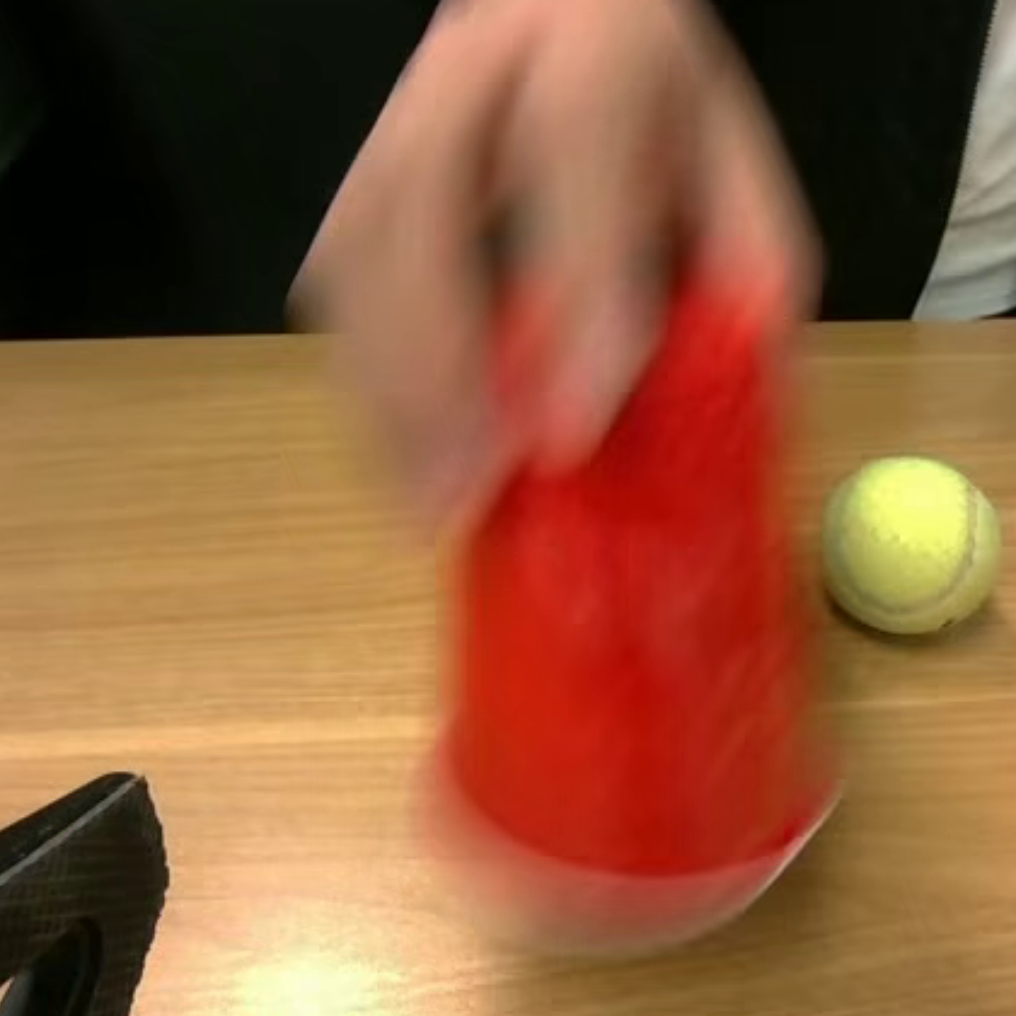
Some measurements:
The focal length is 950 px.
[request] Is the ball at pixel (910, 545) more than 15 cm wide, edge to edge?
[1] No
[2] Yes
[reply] 1
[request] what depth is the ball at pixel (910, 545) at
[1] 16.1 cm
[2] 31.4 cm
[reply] 2
